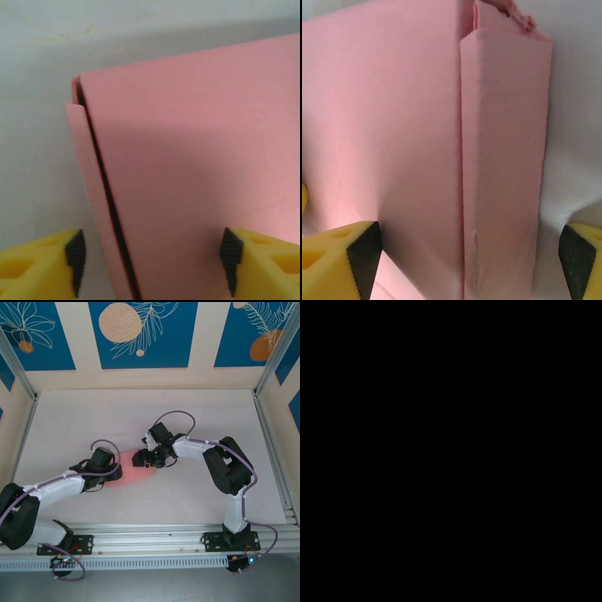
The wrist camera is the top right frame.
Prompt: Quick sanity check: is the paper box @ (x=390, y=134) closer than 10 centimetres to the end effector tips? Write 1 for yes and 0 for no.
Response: 1

